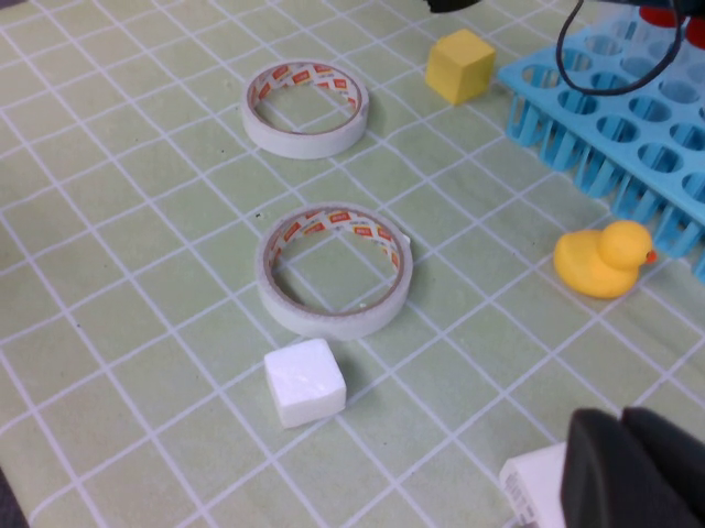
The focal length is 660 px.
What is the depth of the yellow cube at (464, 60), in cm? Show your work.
Actual size ≈ 5.2 cm
Endpoints: (439, 92), (481, 40)
Size in pixels = √((481 − 439)² + (92 − 40)²) = 67 px
Depth = focal length × actual size / size in pixels = 660 × 5.2 / 67 = 51.2 cm
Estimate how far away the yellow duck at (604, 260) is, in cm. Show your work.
Actual size ≈ 4.4 cm
Endpoints: (597, 229), (614, 297)
Size in pixels = √((614 − 597)² + (297 − 229)²) = 70 px
Depth = focal length × actual size / size in pixels = 660 × 4.4 / 70 = 41.5 cm
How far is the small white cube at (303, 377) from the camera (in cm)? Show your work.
Actual size ≈ 4.2 cm
Endpoints: (293, 345), (318, 418)
Size in pixels = √((318 − 293)² + (418 − 345)²) = 77 px
Depth = focal length × actual size / size in pixels = 660 × 4.2 / 77 = 36.0 cm
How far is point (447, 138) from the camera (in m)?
0.52
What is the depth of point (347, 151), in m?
0.50
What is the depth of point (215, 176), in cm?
48.3
